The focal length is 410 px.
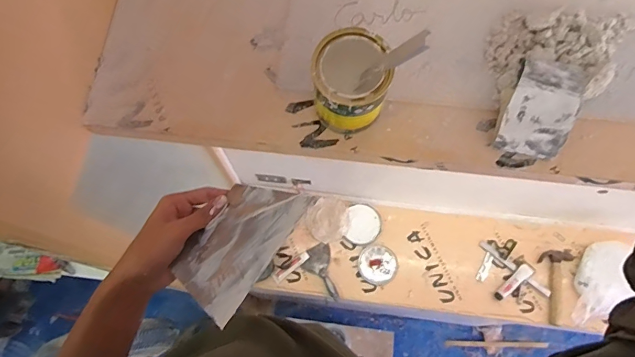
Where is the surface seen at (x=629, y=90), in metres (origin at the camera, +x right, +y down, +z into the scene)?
(0.483, -0.136, 0.628)

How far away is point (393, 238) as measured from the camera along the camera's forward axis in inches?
65.60

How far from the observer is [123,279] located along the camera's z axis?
39.3cm

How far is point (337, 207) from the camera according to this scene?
1.70 metres

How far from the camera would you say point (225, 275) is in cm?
37.6

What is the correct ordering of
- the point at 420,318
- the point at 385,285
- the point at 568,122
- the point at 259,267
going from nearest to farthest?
the point at 259,267
the point at 568,122
the point at 385,285
the point at 420,318

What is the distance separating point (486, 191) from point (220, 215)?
1.48 meters

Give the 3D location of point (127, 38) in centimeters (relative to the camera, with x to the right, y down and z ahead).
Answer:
(-31.7, -23.3, 67.6)

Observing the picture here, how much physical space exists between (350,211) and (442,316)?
1.06 meters

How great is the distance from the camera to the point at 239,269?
374 millimetres

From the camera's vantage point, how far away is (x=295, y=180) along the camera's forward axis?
1658 millimetres

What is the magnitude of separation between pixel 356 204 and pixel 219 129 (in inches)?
44.22

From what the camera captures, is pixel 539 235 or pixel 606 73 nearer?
pixel 606 73

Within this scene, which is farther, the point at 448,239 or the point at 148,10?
the point at 448,239

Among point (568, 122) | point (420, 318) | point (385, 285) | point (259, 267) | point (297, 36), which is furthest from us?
point (420, 318)

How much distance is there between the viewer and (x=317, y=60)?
20.55 inches

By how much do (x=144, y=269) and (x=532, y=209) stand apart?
1.61m

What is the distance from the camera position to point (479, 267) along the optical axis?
1.62 meters

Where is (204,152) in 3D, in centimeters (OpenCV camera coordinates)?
(-35.1, -8.2, 126.0)

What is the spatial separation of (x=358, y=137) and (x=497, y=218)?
49.40 inches

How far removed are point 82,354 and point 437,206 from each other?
148.7 centimetres

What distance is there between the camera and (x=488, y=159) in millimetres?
619

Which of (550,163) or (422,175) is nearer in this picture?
(550,163)
